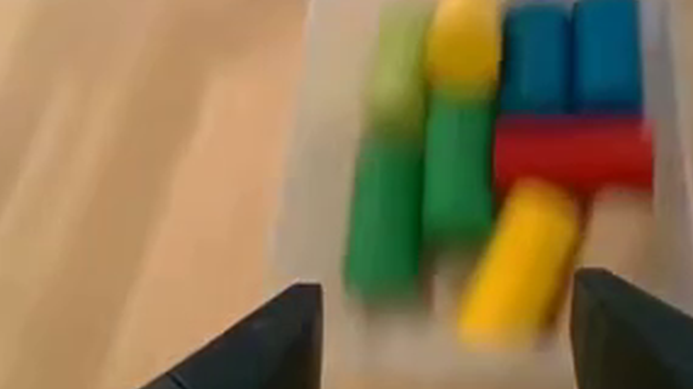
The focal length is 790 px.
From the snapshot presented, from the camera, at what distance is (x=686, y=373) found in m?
0.073

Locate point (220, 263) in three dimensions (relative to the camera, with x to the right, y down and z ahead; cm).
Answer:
(-5.8, 3.1, 35.9)

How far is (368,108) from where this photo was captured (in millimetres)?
342

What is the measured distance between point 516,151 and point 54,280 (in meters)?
0.225

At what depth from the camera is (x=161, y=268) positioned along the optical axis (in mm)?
366

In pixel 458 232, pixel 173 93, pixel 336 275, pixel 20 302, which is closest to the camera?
pixel 458 232

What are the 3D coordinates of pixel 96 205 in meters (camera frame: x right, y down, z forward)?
(-0.125, 0.005, 0.393)

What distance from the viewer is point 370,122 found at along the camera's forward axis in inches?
13.49

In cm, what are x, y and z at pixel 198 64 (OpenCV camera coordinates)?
(-7.9, -7.0, 42.0)

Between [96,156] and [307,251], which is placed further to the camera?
[96,156]

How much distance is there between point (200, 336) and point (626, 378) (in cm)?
27.9

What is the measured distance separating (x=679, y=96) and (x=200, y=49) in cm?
24.2

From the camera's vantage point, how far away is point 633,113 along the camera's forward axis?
31.4cm

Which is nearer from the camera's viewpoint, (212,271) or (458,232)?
(458,232)

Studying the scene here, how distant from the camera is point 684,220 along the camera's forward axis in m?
0.314

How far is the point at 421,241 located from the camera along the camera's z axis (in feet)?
1.035

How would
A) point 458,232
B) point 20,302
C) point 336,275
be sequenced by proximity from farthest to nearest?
point 20,302
point 336,275
point 458,232

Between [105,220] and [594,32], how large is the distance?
0.244m

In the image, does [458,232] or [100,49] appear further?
[100,49]

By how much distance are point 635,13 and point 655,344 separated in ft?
0.929

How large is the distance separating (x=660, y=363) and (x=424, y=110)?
26.5 cm

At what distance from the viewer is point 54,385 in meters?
0.352

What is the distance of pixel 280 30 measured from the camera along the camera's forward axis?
16.40 inches
